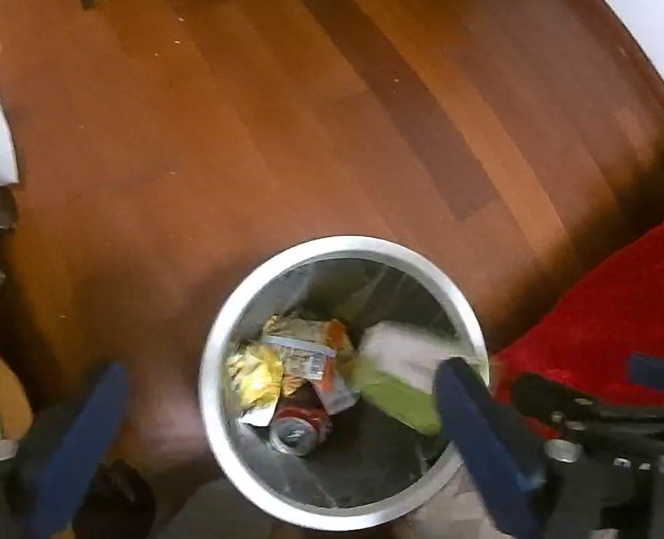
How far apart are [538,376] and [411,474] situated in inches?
9.17

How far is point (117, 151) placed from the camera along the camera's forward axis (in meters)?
0.596

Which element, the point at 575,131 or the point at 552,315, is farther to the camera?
the point at 575,131

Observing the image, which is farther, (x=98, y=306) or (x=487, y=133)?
(x=487, y=133)

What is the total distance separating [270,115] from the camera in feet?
2.230

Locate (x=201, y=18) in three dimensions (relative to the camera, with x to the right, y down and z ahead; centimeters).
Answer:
(-23.6, -47.6, 68.9)

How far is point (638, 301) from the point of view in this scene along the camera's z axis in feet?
1.471

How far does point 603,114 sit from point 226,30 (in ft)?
3.273

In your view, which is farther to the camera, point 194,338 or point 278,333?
point 194,338

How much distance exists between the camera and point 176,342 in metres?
0.565

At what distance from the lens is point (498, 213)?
76.3 cm

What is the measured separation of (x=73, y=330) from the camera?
52.4 centimetres

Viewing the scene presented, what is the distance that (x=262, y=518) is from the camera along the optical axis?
50.5 cm

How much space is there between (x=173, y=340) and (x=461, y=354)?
0.384m

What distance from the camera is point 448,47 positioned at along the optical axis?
835mm

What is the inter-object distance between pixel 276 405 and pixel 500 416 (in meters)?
0.428

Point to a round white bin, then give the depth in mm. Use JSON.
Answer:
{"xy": [349, 517], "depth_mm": 312}

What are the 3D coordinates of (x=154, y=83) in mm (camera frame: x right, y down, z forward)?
(-296, -316, 636)

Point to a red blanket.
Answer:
(647, 314)

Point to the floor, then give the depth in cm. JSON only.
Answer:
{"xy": [275, 103], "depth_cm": 68.7}
